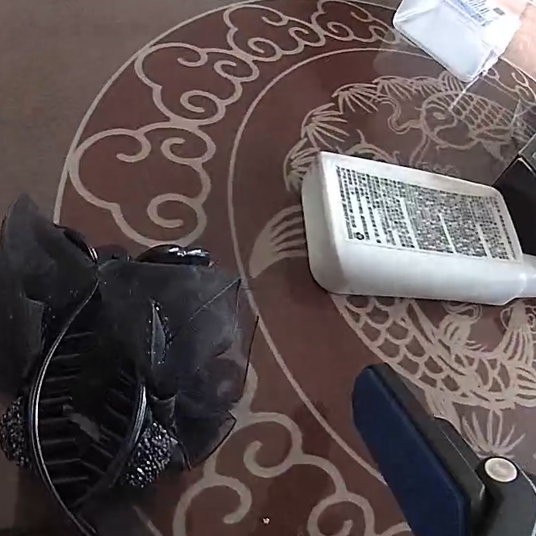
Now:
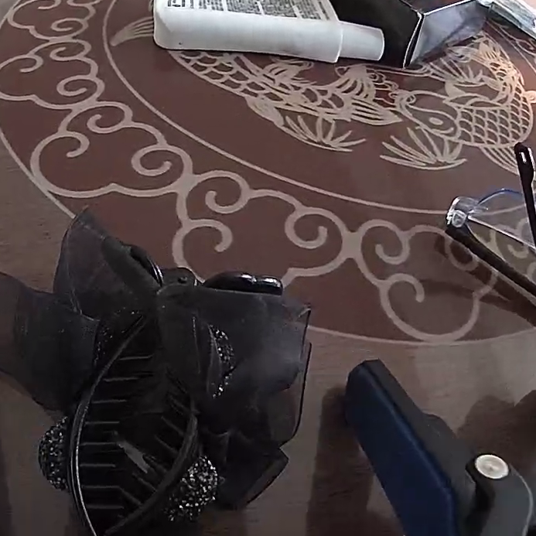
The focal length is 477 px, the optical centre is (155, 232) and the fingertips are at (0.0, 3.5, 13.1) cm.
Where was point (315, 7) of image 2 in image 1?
[499, 229]
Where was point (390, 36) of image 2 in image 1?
out of view
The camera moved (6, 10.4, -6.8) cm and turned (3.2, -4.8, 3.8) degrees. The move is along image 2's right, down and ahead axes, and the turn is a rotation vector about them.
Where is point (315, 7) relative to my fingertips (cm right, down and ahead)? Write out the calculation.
Match in image 1: (499, 229)
Lens distortion: too large to triangulate
Estimated depth ≈ 19.8 cm
Right of the camera ≈ 7.6 cm
Down from the camera ≈ -10.7 cm
Offset = (right, down, depth) - fingertips = (7.6, -10.7, 19.8) - (0.0, 3.5, 13.1) = (7.6, -14.2, 6.7) cm
Between the fingers? no
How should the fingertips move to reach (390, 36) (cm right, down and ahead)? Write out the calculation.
Match in image 1: out of view, so can't triangulate
Estimated depth ≈ 19.2 cm
Right of the camera ≈ 11.1 cm
Down from the camera ≈ -9.3 cm
Offset = (right, down, depth) - fingertips = (11.1, -9.3, 19.2) - (0.0, 3.5, 13.1) = (11.1, -12.8, 6.1) cm
Between the fingers? no
